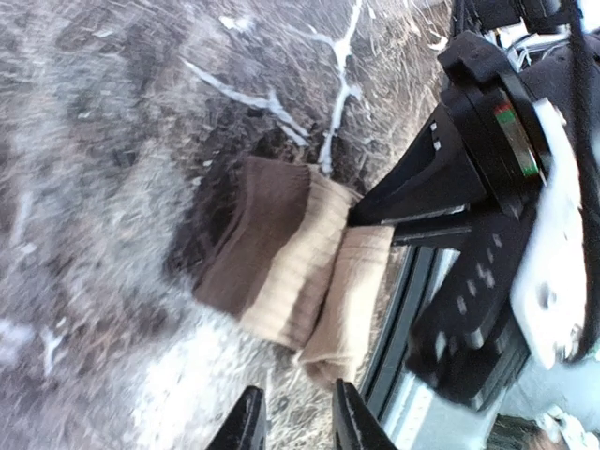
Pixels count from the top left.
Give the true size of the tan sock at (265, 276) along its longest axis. Roughly 74mm
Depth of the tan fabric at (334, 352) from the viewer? Roughly 130mm
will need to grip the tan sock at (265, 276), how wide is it Roughly 52mm
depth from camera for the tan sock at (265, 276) Roughly 131mm
